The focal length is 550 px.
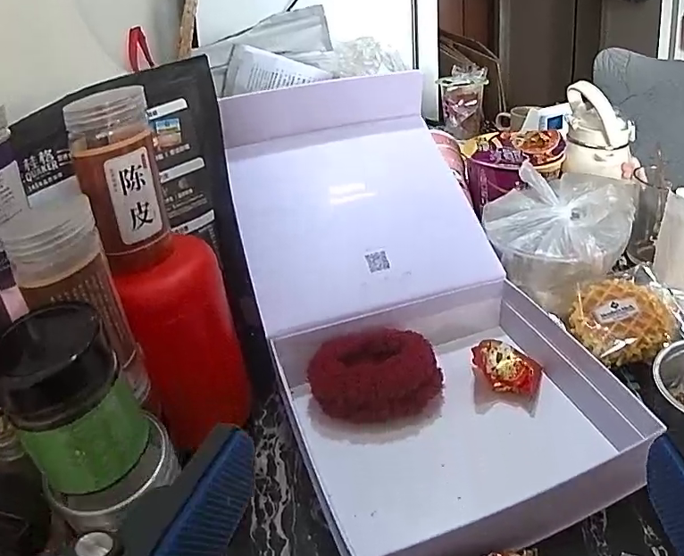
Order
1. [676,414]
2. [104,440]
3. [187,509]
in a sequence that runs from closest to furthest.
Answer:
[187,509]
[104,440]
[676,414]

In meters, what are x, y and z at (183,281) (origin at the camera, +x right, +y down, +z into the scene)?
(-0.109, 0.002, 0.366)

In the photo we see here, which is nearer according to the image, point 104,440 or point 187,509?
point 187,509

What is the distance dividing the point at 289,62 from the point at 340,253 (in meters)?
0.299

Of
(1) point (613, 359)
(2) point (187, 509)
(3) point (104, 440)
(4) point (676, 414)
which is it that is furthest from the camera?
(1) point (613, 359)

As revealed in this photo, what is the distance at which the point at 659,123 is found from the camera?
0.801 metres

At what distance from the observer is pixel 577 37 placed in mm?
2798

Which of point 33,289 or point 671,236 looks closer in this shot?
point 33,289

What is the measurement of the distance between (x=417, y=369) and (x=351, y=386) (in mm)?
52

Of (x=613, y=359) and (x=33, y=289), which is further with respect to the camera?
(x=613, y=359)

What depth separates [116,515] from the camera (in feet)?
0.835

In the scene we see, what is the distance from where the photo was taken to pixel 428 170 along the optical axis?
55.0 centimetres

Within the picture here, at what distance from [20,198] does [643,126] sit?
0.938 metres

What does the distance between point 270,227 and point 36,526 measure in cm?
33.1

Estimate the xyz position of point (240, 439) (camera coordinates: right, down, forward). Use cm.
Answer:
(-2.2, 3.4, 11.2)

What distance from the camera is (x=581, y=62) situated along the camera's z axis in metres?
2.827

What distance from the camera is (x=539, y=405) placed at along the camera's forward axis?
41.8 centimetres

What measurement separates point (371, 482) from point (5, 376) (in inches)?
10.15

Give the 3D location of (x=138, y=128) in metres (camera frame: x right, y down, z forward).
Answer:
(-0.136, -0.096, 0.335)

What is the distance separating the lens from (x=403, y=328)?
1.576ft

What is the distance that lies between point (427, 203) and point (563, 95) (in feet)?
10.125

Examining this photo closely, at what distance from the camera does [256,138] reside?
559 millimetres

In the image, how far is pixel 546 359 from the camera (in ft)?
1.450
